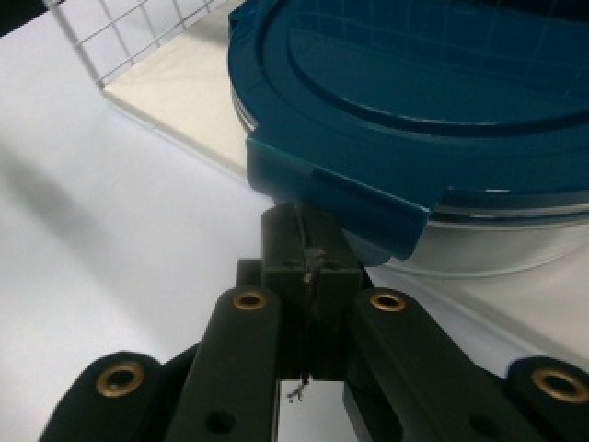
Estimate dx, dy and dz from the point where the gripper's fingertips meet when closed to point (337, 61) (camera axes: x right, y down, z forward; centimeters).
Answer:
(1.6, -5.6, 1.3)

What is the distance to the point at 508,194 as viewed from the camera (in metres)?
0.103

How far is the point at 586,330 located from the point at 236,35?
0.158 meters

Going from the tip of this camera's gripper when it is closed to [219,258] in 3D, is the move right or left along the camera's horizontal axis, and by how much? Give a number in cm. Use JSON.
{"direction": "left", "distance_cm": 3.2}

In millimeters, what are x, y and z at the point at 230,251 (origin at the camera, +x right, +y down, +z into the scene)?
(-30, 14, 184)

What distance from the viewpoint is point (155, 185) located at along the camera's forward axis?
21.6 centimetres

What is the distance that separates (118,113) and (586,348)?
0.888 ft

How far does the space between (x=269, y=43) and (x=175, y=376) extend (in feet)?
0.417

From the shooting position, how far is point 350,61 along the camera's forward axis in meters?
0.124

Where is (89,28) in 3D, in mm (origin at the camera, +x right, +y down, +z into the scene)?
(-187, -176, 346)

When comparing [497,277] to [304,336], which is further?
[497,277]

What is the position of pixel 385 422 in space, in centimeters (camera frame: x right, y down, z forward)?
(1.5, 3.4, 6.8)

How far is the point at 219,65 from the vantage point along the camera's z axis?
252 millimetres

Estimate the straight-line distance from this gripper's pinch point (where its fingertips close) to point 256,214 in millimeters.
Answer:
85

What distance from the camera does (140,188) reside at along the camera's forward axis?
0.216 m

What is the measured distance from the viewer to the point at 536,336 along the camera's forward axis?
0.453 ft

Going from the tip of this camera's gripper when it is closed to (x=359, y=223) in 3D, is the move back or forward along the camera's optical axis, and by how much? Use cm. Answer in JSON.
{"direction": "back", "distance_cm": 1.9}

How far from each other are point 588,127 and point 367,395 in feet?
0.307

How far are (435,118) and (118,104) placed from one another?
22.3cm

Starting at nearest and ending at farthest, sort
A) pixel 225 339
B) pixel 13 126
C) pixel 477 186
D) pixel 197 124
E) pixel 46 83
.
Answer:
pixel 225 339
pixel 477 186
pixel 197 124
pixel 13 126
pixel 46 83

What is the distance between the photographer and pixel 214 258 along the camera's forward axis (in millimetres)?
182

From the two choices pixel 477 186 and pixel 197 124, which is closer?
pixel 477 186

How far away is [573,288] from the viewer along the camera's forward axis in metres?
0.142

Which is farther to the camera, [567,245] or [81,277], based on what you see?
[81,277]

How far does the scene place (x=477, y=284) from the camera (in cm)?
14.8

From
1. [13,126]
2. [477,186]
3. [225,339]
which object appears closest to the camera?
[225,339]

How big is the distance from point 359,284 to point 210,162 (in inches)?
6.34
